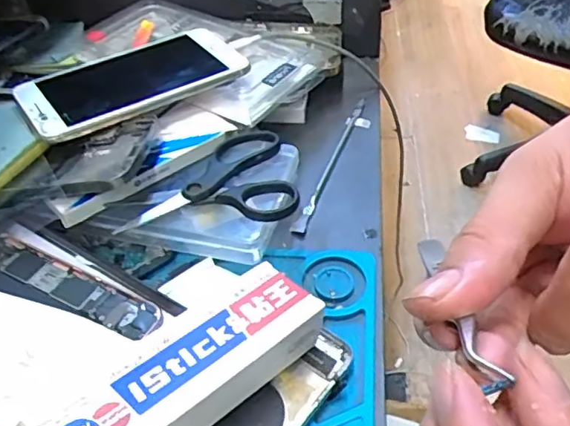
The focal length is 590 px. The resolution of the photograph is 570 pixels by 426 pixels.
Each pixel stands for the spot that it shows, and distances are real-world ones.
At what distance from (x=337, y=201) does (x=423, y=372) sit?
86.2 cm

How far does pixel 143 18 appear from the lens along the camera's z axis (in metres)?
0.524

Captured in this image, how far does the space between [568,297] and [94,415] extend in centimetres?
18.7

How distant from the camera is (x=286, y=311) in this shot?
0.985ft

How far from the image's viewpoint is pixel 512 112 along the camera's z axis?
1727 millimetres

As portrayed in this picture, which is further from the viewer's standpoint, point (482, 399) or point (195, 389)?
point (195, 389)

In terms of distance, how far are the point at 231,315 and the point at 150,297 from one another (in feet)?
0.223

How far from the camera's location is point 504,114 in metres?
1.735

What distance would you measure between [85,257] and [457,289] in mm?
262

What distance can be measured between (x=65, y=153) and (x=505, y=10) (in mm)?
1071

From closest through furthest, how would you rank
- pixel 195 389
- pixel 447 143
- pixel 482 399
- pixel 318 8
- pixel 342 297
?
pixel 482 399 < pixel 195 389 < pixel 342 297 < pixel 318 8 < pixel 447 143

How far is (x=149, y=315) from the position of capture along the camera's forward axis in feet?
1.085

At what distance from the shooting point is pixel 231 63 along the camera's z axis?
451 mm

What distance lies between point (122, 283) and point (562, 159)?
25.2cm

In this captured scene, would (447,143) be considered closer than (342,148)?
No

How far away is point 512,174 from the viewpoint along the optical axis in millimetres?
196

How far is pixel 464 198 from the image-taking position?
148.7 centimetres

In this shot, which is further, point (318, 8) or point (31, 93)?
point (318, 8)

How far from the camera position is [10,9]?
578 millimetres

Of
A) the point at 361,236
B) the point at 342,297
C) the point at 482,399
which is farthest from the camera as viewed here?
the point at 361,236

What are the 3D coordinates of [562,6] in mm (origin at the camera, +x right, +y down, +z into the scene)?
(554, -412, 1168)

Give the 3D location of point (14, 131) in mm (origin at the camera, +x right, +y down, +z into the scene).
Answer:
(-180, -54, 392)

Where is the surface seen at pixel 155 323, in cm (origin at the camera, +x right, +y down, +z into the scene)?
(-7.2, 6.2, 32.7)
